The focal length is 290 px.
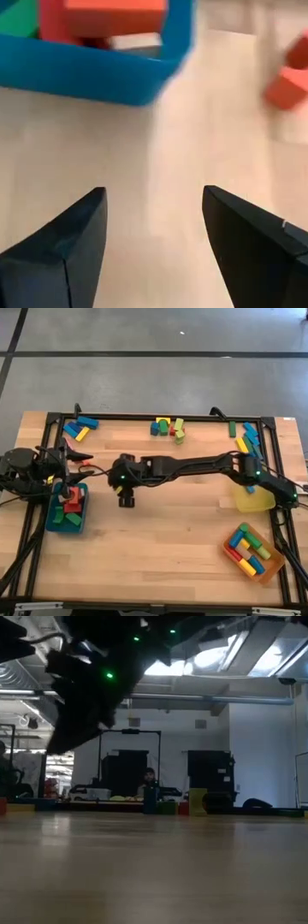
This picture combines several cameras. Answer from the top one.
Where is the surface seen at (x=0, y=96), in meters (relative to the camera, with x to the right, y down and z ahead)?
(-0.119, -0.044, 0.209)

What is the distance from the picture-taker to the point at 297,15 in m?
0.294

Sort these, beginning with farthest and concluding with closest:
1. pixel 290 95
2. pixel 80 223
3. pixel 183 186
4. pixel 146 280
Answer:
pixel 290 95
pixel 183 186
pixel 146 280
pixel 80 223

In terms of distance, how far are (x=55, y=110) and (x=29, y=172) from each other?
5.2cm

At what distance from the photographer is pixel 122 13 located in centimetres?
16.9

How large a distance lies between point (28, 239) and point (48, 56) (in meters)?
0.133

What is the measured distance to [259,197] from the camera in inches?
8.67

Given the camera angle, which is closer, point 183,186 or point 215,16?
point 183,186

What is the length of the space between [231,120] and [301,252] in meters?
0.186

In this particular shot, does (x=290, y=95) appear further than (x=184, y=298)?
Yes

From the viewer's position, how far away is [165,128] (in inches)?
8.88

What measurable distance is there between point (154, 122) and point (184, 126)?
0.079 ft

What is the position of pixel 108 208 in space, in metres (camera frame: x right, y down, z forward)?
(-0.032, 0.037, 0.197)

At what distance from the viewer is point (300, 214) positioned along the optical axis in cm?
22.2

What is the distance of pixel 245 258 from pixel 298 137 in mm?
196

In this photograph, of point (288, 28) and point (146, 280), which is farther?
point (288, 28)

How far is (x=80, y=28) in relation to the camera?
6.84 inches

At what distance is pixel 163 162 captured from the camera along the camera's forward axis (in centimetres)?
21.6

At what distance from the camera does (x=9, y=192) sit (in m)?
0.187

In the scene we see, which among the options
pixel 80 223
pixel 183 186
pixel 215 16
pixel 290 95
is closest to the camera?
pixel 80 223

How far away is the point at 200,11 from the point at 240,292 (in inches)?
10.26

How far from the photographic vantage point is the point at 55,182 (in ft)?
0.642

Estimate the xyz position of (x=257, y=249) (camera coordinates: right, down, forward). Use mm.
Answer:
(25, 23, 71)
